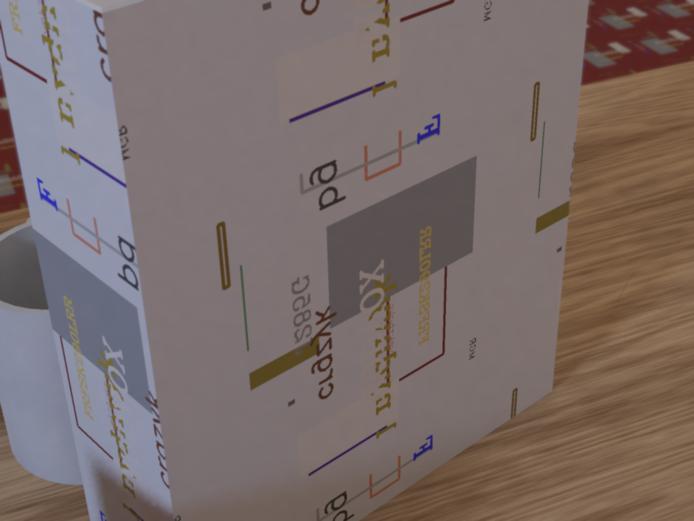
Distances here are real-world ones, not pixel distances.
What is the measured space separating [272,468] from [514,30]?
15.6cm

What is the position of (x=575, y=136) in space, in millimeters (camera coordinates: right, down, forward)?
(80, -43, 408)

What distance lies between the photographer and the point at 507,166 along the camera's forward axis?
0.39 metres

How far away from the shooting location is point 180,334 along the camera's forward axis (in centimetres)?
31.7

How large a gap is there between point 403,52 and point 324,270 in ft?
0.22

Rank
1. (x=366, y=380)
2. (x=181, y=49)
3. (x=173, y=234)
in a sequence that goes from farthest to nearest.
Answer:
(x=366, y=380) → (x=173, y=234) → (x=181, y=49)

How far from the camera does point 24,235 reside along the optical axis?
1.443 feet

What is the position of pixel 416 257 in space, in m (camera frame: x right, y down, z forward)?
(0.022, -0.001, 0.374)

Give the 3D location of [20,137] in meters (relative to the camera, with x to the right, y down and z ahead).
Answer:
(-0.090, -0.034, 0.323)

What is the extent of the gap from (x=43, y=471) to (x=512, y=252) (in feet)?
0.62

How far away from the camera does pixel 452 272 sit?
0.39 m

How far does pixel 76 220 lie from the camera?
0.32 m

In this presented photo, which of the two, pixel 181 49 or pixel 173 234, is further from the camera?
pixel 173 234

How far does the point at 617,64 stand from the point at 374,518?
2.32 metres

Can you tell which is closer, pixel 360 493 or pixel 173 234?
pixel 173 234

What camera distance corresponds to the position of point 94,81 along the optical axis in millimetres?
276

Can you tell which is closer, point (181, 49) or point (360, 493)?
point (181, 49)

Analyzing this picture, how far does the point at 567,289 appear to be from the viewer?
532 mm

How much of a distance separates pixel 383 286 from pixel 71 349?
0.322ft

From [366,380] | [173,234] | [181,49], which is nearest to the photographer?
[181,49]

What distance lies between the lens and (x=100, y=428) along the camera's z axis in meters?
0.36

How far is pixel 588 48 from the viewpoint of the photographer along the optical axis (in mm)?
2674
